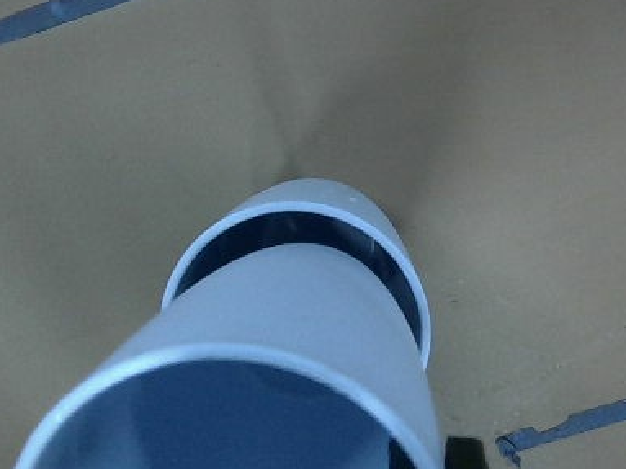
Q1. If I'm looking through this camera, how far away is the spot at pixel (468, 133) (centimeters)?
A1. 30.4 cm

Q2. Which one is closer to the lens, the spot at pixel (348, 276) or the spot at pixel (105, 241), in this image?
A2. the spot at pixel (348, 276)

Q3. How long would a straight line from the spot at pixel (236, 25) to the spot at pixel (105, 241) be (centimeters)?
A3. 10.7 cm

